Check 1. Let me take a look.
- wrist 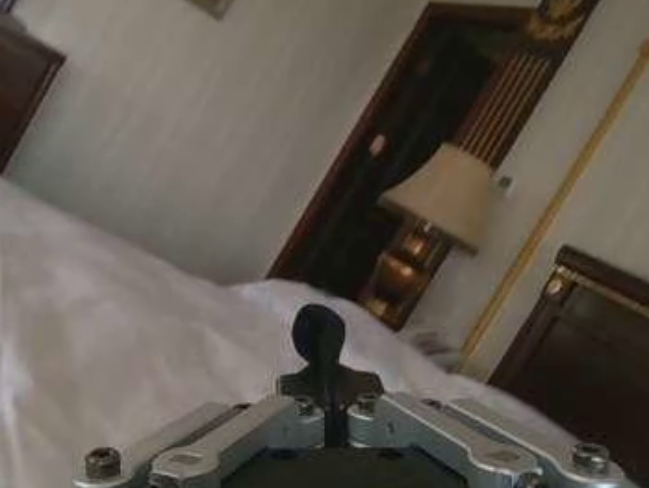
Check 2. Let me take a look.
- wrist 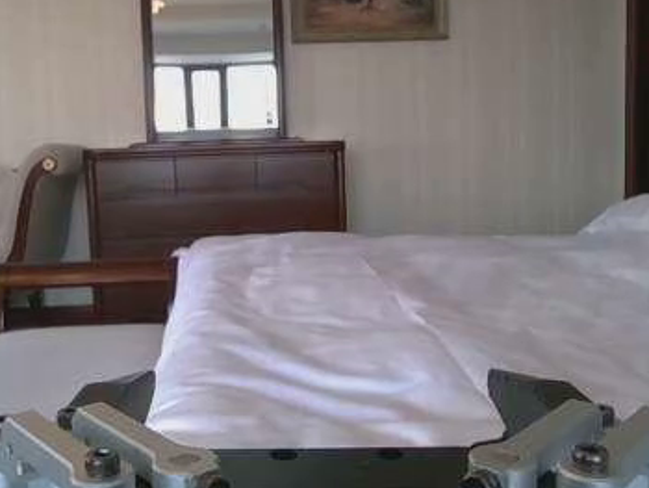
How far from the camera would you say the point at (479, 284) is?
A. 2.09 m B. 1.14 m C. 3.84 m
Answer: B
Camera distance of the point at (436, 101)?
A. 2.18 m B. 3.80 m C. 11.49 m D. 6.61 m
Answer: B
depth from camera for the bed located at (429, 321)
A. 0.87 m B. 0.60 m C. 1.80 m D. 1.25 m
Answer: A
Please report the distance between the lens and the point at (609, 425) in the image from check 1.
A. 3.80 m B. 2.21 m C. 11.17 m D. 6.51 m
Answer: B
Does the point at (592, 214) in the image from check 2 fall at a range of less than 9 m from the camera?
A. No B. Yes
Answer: B
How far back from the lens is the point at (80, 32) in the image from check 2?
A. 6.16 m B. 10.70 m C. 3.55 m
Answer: C
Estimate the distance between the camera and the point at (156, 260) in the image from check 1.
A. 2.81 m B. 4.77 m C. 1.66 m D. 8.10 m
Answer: C
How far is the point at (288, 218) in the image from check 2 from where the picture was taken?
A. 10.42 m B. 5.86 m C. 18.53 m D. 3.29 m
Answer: D
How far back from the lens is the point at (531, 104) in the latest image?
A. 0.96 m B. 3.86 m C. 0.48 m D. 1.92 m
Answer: B
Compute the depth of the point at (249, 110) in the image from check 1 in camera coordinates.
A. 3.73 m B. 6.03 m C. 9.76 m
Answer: A
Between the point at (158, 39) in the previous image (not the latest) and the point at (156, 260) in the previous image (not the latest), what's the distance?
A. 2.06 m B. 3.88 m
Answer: A
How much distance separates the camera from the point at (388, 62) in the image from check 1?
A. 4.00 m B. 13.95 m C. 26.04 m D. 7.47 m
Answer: A
